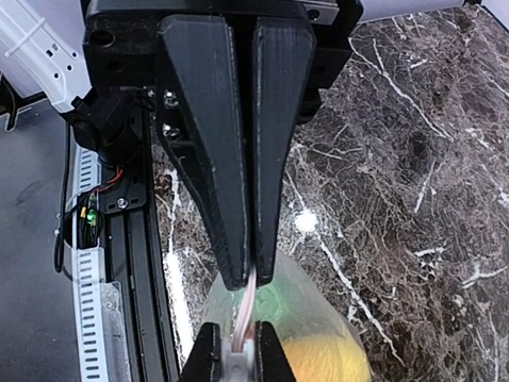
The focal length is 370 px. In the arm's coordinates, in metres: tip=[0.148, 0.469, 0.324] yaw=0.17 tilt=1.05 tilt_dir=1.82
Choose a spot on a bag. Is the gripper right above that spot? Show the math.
Bag: pixel (321, 343)
Going straight down, the gripper lands at: (237, 337)
Error right in the image ≈ 0.032 m
Error up in the image ≈ 0.006 m
Image right, in the arm's axes = (cos(yaw), sin(yaw)) = (cos(0.17), sin(0.17)) = (0.986, 0.169)
Image up, in the arm's axes = (-sin(yaw), cos(yaw)) = (-0.169, 0.986)
Move = error right × image right + error up × image up = 0.032 × (0.986, 0.169) + 0.006 × (-0.169, 0.986) = (0.031, 0.011) m
Goal = tip + move = (0.148, 0.469) + (0.031, 0.011) = (0.179, 0.480) m
Distance to move = √(0.031² + 0.011²) = 0.033 m
Lined up (within 0.02 m)? 0.033 ≥ 0.02, so no
